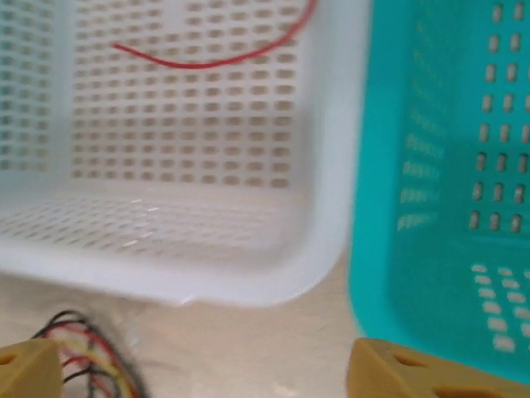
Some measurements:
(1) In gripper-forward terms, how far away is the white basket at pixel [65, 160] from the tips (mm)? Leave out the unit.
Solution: 246
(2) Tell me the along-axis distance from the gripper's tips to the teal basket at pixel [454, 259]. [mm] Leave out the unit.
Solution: 108
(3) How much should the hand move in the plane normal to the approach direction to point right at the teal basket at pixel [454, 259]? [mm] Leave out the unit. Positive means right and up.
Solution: +121, -47
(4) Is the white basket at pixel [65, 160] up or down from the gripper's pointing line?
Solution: down
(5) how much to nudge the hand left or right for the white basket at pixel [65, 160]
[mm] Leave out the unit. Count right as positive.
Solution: -109
